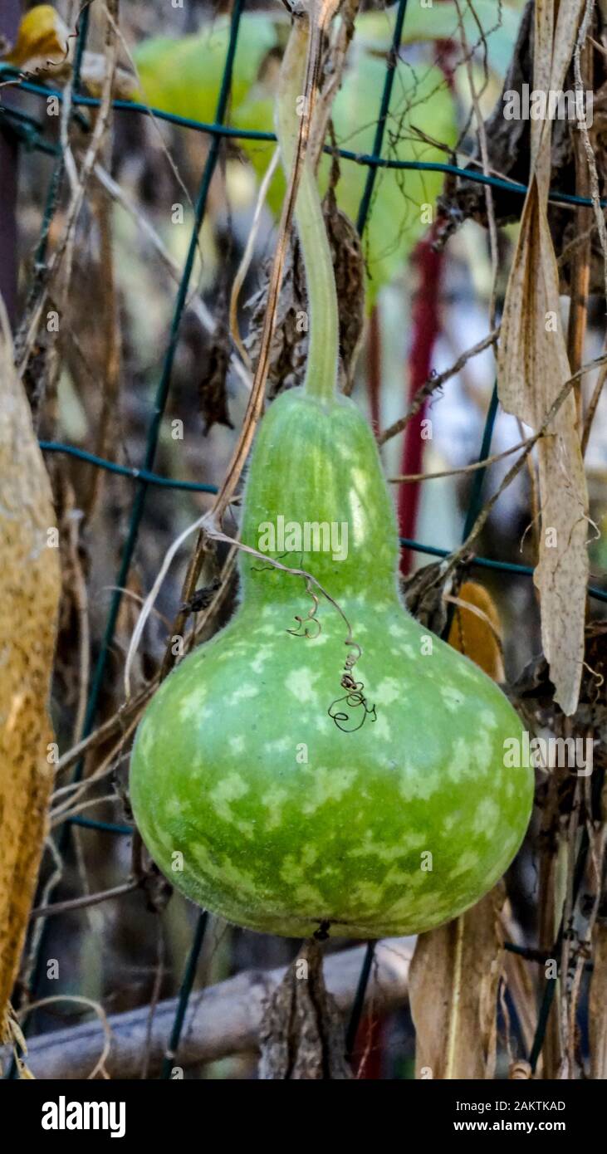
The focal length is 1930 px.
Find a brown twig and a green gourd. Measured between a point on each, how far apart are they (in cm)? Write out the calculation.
Brown twig: pixel (435, 385), depth ≈ 60.1 cm
Green gourd: pixel (325, 691), depth ≈ 48.4 cm
Offset across the image ≈ 9.5 cm
Depth offset = 60.1 - 48.4 = 11.7 cm
Straight-line distance = √(offset across the image² + depth offset²) = √(9.5² + 11.7²) = 15.1 cm
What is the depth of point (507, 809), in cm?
50.3
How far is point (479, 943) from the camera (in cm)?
58.8
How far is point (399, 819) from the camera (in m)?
0.479
